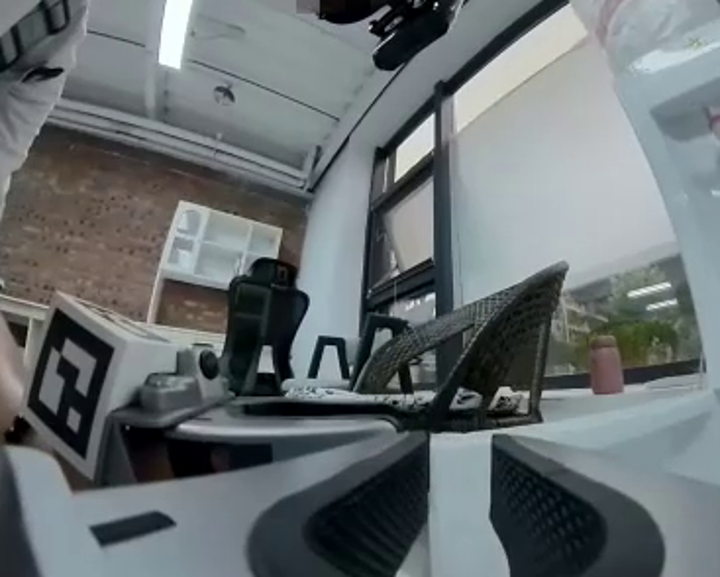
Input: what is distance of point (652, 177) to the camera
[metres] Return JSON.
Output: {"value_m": 0.64}
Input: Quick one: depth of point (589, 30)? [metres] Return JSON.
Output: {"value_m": 0.42}
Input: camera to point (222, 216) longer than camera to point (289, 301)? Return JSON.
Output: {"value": true}
